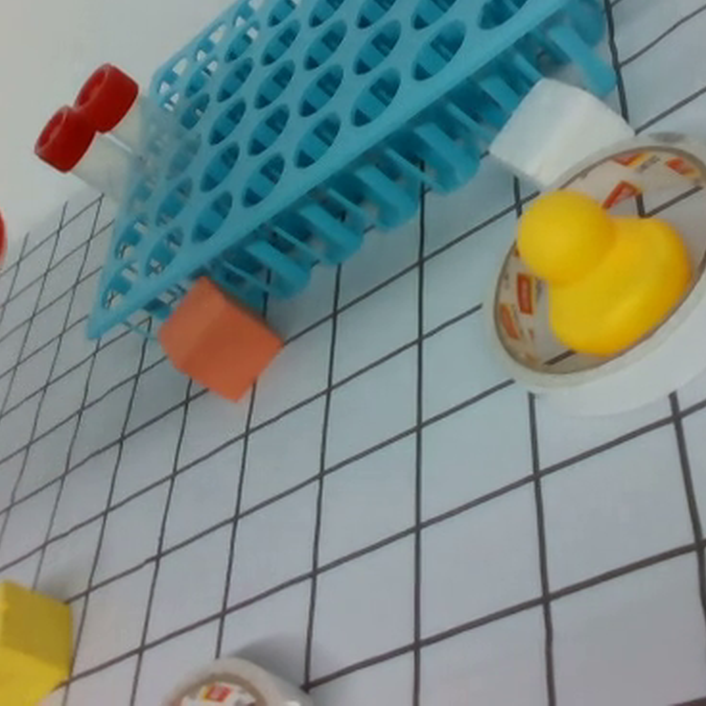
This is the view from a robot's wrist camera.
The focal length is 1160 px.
closer one? the cap at (108,93) / the yellow rubber duck
the yellow rubber duck
Could you tell me the width of the yellow rubber duck?
about 4.0 cm
How broad is the cap at (108,93)?
about 2.8 cm
